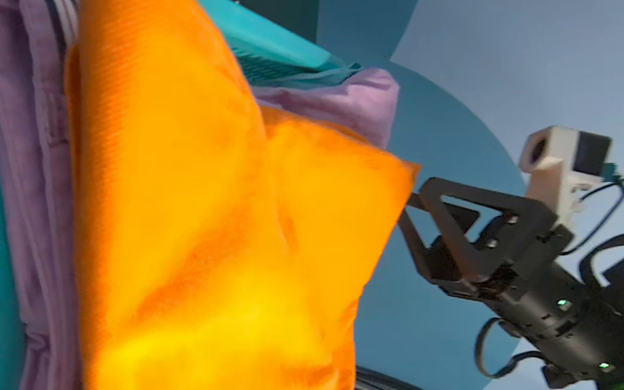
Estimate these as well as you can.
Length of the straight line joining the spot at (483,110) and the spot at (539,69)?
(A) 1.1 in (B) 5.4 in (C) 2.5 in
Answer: C
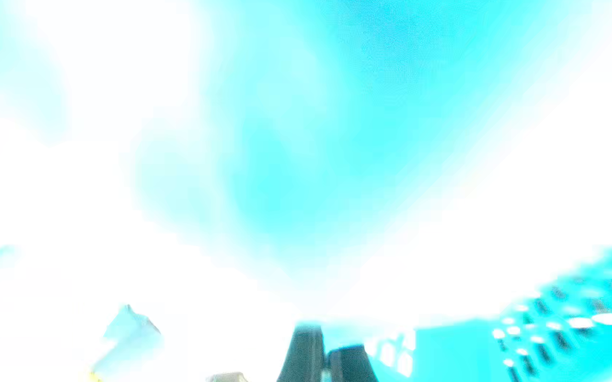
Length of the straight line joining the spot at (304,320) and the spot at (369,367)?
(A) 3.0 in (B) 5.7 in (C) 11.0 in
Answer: B
